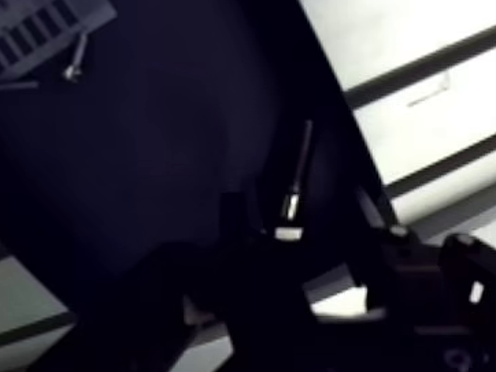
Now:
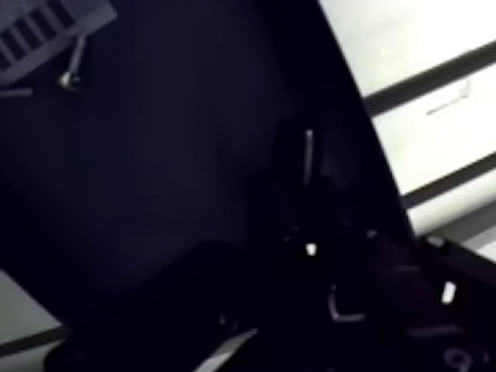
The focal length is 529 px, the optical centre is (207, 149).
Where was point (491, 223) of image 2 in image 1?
[474, 212]
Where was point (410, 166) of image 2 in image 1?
[392, 156]
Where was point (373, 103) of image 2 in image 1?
[354, 96]
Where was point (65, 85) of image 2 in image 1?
[68, 78]
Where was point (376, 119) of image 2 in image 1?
[357, 111]
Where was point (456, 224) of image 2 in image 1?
[441, 214]
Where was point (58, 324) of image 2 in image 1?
[64, 310]
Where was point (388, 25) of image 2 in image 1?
[368, 21]
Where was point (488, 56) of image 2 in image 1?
[467, 50]
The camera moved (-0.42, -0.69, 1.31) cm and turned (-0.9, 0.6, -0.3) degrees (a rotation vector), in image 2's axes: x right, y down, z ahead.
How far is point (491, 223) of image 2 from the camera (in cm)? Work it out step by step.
Same point in image 1: (474, 212)
Lens distortion: too large to triangulate
Depth ≈ 20.5 cm
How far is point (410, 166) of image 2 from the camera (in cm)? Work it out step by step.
Same point in image 1: (392, 156)
Lens distortion: too large to triangulate
Depth ≈ 19.4 cm
